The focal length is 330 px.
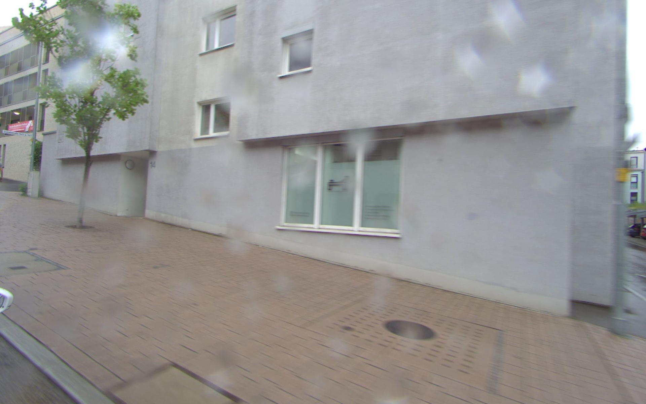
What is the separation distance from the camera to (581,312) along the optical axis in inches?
265

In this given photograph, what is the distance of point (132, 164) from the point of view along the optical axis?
13.4m

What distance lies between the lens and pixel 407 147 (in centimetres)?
730

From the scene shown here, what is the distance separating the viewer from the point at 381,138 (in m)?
7.74

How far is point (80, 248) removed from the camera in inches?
260

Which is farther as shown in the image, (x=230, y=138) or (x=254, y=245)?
(x=230, y=138)

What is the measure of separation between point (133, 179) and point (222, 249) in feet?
26.2

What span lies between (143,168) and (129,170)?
0.58 m

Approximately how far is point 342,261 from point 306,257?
0.97 m

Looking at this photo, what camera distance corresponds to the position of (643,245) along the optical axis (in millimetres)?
27280

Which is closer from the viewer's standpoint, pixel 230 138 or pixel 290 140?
pixel 290 140

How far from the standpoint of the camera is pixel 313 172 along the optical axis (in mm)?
8689

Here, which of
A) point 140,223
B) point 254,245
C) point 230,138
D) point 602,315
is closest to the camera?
point 602,315

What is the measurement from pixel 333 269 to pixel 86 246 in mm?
5173

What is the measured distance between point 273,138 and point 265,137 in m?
0.23

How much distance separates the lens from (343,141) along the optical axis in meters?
8.18

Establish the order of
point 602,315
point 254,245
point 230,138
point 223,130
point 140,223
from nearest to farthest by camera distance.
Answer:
1. point 602,315
2. point 254,245
3. point 230,138
4. point 140,223
5. point 223,130

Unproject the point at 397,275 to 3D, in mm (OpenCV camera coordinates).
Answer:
(1607, 1353, 7256)

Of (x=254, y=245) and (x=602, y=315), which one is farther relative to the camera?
(x=254, y=245)

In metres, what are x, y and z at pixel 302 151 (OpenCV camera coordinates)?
(-0.73, -1.89, 10.93)

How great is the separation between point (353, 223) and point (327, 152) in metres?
1.95

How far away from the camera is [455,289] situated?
6.64m

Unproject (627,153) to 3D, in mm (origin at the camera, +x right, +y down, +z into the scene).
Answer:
(4485, -820, 4904)
